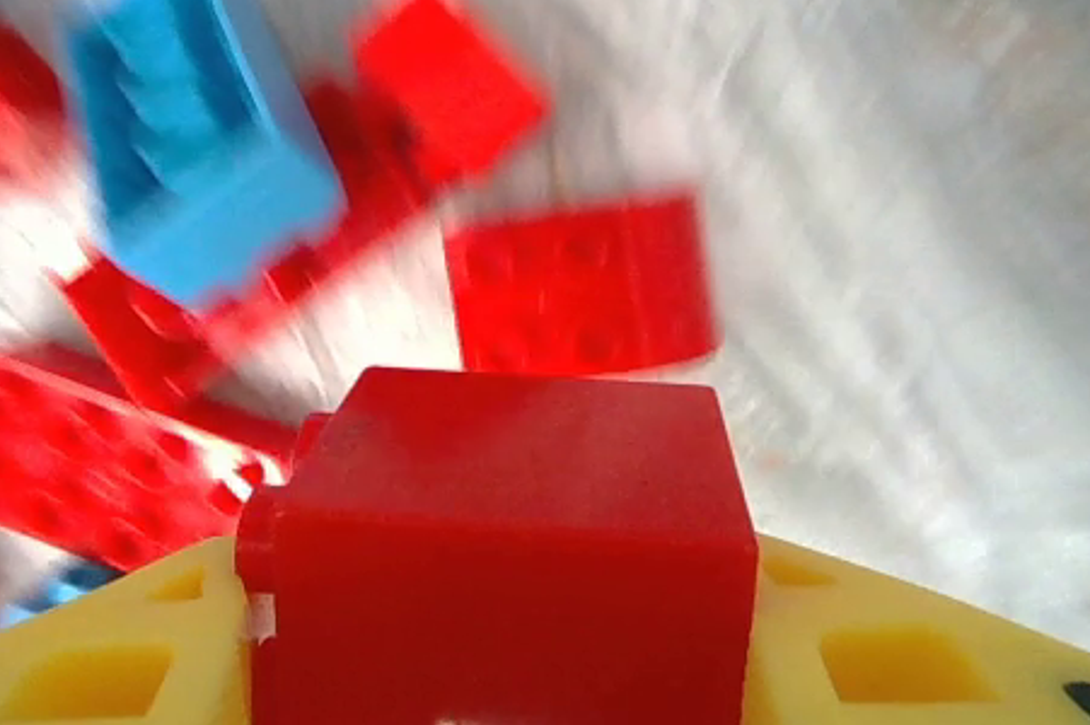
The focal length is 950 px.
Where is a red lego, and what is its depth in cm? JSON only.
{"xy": [508, 564], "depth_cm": 6.8}
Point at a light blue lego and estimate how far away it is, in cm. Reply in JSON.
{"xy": [218, 180], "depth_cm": 13.3}
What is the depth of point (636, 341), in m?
0.164
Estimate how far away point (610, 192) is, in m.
0.183
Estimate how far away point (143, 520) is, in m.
0.174
